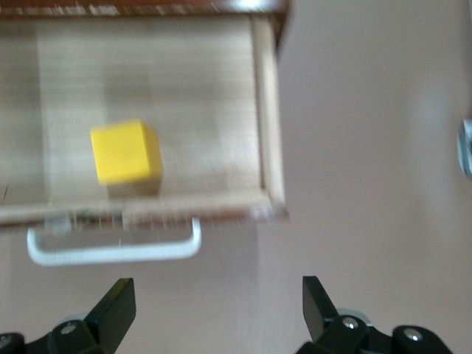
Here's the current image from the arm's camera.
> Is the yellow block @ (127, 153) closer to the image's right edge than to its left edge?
no
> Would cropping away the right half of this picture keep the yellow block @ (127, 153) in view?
yes
